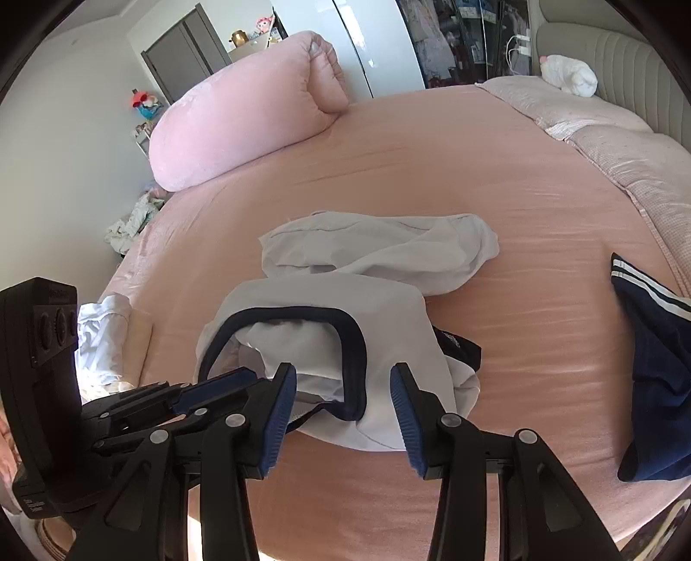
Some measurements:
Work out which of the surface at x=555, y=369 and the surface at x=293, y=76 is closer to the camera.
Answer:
the surface at x=555, y=369
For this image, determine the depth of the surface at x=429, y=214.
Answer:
~0.346 meters
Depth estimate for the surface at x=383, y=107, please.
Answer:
~0.809 meters
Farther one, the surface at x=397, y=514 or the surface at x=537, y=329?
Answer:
the surface at x=537, y=329
